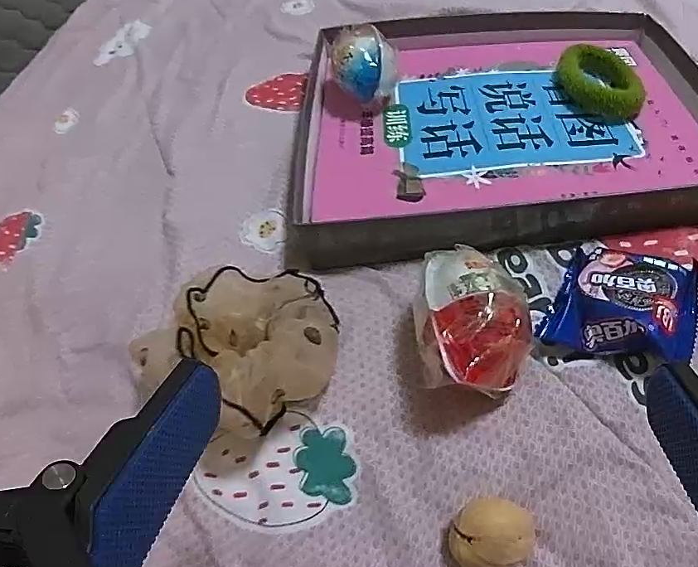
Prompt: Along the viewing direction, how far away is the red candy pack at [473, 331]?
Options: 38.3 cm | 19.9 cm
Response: 19.9 cm

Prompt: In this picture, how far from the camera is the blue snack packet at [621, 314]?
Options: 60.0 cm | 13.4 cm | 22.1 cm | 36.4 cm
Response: 22.1 cm

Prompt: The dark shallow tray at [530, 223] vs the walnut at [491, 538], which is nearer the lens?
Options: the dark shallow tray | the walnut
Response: the walnut

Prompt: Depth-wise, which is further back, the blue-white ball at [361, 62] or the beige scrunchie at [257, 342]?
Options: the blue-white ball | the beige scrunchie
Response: the blue-white ball

